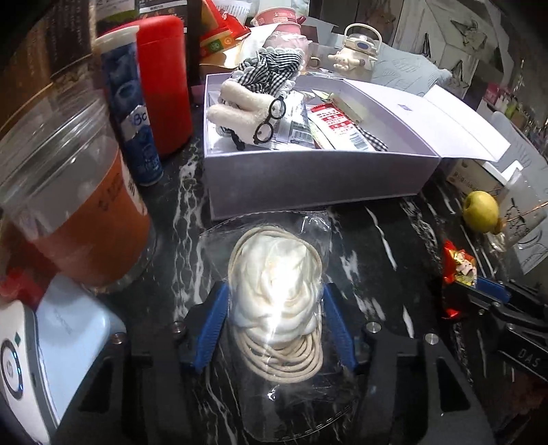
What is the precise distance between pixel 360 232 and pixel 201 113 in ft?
0.88

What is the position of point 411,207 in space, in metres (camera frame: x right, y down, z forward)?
(0.151, -0.026, 0.192)

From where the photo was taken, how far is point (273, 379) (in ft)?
0.28

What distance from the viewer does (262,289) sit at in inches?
3.84

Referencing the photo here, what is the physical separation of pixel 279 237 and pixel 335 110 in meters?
0.20

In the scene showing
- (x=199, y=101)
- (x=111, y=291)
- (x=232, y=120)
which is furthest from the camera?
(x=199, y=101)

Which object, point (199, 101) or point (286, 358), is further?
point (199, 101)

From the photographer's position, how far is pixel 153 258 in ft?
0.44

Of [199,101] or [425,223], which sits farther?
[199,101]

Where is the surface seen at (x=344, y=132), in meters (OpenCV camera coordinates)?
(0.078, -0.109, 0.203)

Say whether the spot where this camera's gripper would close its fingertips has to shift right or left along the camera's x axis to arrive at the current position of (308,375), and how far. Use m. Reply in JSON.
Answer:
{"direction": "right", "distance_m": 0.018}

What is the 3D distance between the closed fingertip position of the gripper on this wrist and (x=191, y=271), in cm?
5.5

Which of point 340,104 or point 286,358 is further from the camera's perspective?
point 340,104

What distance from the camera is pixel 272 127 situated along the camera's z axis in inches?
6.87

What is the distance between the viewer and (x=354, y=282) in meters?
0.14

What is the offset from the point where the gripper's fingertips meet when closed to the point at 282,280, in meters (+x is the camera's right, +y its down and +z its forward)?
(0.005, -0.011, -0.030)

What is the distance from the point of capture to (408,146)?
0.20 m

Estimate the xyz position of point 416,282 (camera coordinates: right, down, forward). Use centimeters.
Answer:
(11.9, 4.3, 14.1)

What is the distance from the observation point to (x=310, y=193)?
6.22 inches

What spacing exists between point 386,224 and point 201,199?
0.17 meters

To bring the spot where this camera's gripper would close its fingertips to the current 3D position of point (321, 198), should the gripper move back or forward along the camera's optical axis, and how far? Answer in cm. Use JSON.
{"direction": "forward", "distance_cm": 3.6}

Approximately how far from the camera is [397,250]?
0.519 feet

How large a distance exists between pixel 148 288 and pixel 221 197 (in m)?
0.08

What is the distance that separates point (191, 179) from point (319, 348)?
171 millimetres

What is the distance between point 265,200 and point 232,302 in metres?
0.08

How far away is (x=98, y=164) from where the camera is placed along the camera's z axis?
6.8cm

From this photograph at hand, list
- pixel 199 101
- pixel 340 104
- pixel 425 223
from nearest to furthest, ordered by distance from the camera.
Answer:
1. pixel 425 223
2. pixel 340 104
3. pixel 199 101
